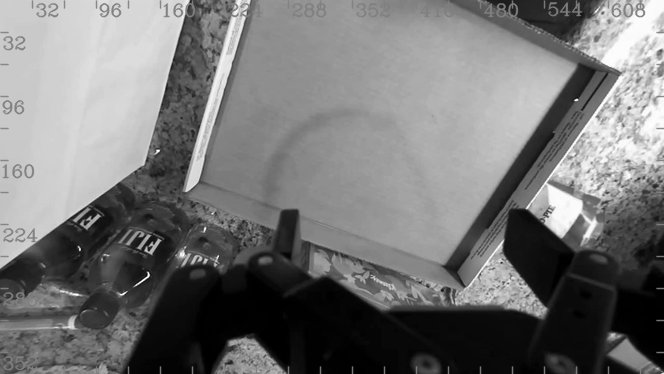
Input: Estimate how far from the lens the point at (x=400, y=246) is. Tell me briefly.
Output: Roughly 533 mm from the viewpoint.
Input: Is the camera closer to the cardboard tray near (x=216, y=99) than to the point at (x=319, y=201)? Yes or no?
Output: yes
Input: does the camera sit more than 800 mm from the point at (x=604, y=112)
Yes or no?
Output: no
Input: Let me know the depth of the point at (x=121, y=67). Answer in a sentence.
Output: The depth is 317 mm.
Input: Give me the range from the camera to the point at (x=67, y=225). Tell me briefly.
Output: Roughly 384 mm.
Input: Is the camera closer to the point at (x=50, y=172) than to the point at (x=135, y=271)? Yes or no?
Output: yes
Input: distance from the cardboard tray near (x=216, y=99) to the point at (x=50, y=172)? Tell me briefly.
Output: Roughly 183 mm.
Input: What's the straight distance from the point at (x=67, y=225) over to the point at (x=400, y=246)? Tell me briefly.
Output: About 394 mm, straight-line.
